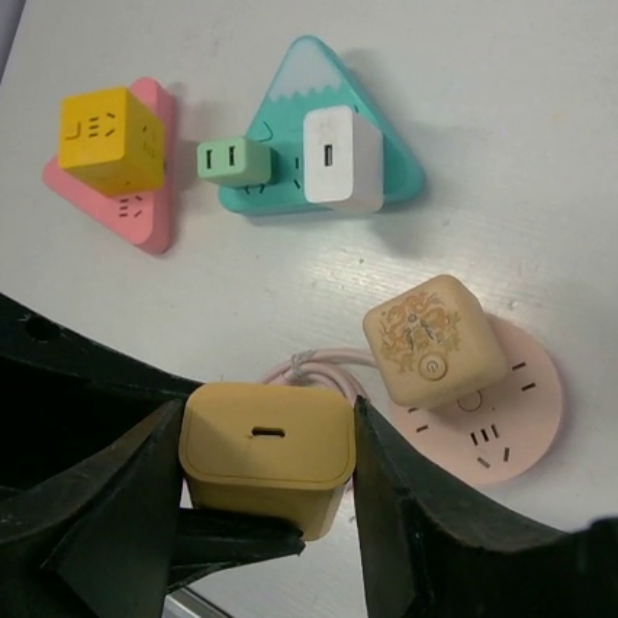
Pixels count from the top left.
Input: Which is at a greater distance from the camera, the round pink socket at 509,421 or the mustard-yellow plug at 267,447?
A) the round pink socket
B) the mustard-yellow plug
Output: A)
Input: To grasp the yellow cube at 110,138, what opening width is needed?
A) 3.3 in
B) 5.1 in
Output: A)
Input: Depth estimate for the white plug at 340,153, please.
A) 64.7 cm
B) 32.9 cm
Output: B)
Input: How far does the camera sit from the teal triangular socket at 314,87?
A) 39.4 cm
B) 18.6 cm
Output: A)
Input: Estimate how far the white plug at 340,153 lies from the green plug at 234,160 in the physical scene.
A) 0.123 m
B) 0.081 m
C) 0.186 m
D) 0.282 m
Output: B)
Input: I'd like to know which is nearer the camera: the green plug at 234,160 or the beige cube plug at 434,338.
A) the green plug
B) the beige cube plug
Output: B)
